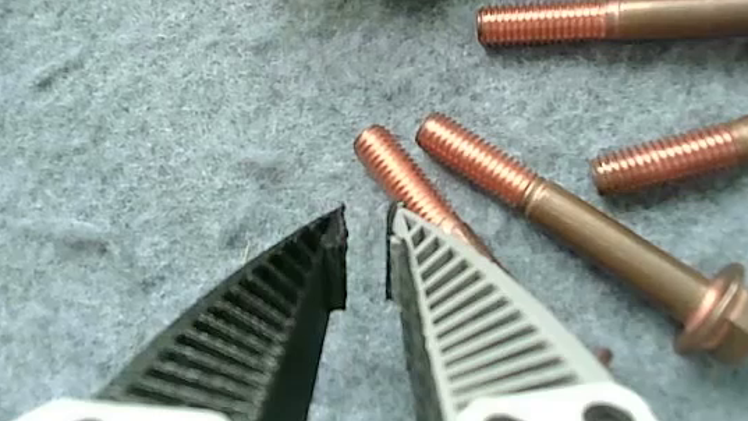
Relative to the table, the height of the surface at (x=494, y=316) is 4.3 centimetres.
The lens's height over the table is 14.3 centimetres.
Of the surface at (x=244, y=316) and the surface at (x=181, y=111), the surface at (x=181, y=111) is lower.
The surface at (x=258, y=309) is 4.8 centimetres above the table.
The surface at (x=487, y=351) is 4.9 centimetres above the table.
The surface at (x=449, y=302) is 4.0 centimetres above the table.
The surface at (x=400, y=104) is 0.0 centimetres above the table.
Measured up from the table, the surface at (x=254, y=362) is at 5.7 centimetres.
